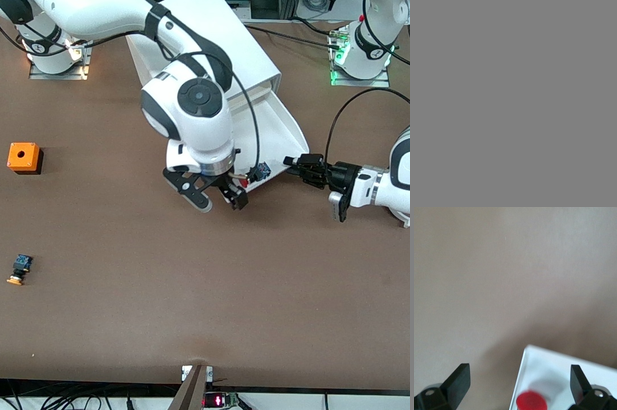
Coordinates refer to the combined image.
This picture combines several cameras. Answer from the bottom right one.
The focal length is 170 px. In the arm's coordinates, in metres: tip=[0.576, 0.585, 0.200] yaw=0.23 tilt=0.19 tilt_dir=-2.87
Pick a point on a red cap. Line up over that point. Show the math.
Red cap: at (532, 402)
Going straight down, the gripper lands at: (531, 349)
Error right in the image ~ 0.003 m
Error up in the image ~ -0.058 m
Image right, in the arm's axes = (cos(yaw), sin(yaw)) = (cos(0.23), sin(0.23)) = (0.974, 0.228)
Image up, in the arm's axes = (-sin(yaw), cos(yaw)) = (-0.228, 0.974)
Move = error right * image right + error up * image up = 0.003 * (0.974, 0.228) + (-0.058) * (-0.228, 0.974) = (0.016, -0.056) m
New position = tip + move = (0.576, 0.585) + (0.016, -0.056) = (0.592, 0.529) m
Distance to move = sqrt(0.016**2 + (-0.056)**2) = 0.058 m
Lined up already (within 0.02 m)? 0.058 >= 0.02, so no
